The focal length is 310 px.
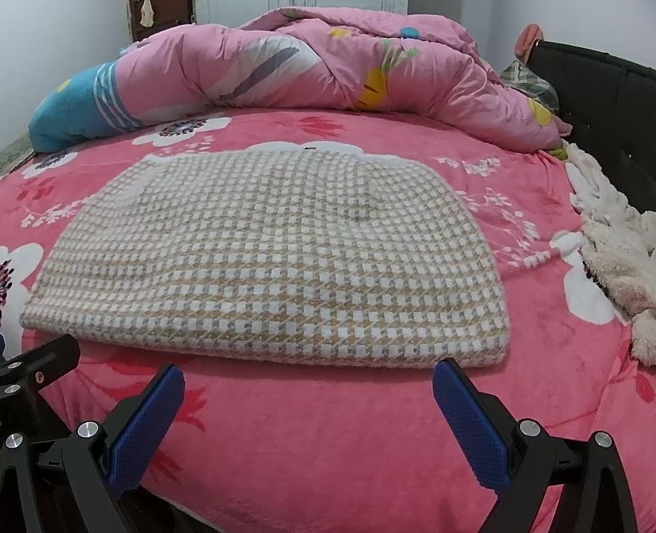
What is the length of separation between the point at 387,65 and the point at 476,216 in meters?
0.48

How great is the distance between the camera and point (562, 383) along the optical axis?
0.20m

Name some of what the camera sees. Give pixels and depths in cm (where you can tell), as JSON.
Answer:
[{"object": "dark headboard", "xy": [635, 98]}, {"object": "heaped pink quilt", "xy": [335, 64], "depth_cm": 63.2}, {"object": "fluffy cream throw", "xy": [635, 269]}]

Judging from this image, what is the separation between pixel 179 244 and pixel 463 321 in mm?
241

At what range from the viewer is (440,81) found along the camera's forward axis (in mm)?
623

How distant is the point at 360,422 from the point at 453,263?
0.15m

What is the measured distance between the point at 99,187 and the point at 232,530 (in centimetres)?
53.2

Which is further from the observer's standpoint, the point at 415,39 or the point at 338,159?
the point at 415,39

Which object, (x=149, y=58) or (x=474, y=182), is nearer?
(x=474, y=182)

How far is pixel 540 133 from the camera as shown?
602 mm

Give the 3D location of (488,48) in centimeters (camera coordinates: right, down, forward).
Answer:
(156.4, -207.6, 209.9)

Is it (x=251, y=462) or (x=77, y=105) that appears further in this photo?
(x=77, y=105)

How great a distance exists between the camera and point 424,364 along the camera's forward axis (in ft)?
0.67

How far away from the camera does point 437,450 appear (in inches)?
6.66

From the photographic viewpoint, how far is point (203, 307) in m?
0.20

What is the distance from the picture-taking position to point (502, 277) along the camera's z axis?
0.29 m

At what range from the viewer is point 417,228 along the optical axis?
28.4cm

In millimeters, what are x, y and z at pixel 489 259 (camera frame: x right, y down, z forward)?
(146, -7, 252)
